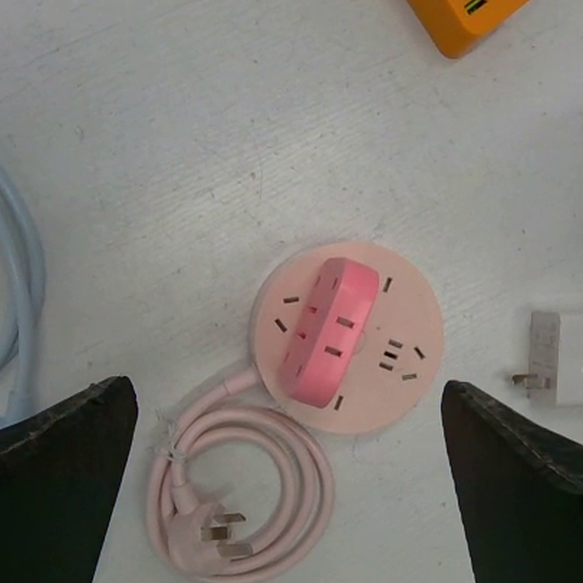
Operator: gripper to the pink plug adapter at (335, 316): go left or go right?
Robot: Right, judging by the image.
Operator: Check whether the orange power strip lies right of the TCP.
Robot: Yep.
Operator: Does the TCP fall short of the pink plug adapter at (335, 316) after 100 millimetres along its heading?
Robot: Nope.
Operator: How far forward must the end effector still travel before its fingertips draw even with the orange power strip in mm?
Robot: About 222 millimetres, forward only.
